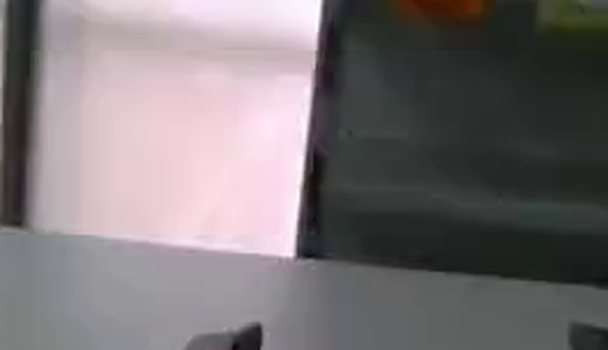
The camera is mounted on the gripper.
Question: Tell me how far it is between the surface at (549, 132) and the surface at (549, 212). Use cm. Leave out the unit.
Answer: 39.8

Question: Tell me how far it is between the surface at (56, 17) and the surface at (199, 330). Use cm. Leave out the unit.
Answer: 143.3

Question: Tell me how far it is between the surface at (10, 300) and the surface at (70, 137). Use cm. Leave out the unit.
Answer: 135.5

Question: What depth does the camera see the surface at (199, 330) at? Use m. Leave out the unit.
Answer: 0.508

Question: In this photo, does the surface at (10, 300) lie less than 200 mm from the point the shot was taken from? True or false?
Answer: False

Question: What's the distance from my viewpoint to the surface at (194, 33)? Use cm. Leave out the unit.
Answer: 174.5

